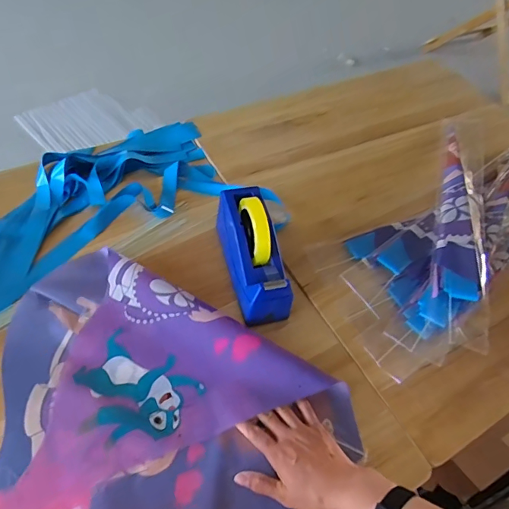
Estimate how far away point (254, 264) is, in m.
0.632
